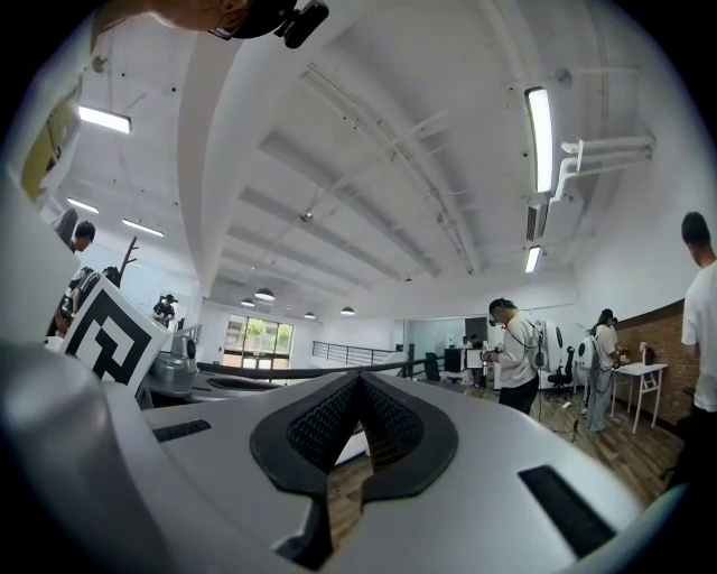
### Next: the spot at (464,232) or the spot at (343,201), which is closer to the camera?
spot at (343,201)

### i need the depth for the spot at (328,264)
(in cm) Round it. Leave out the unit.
512

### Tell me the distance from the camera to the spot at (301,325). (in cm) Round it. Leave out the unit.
608

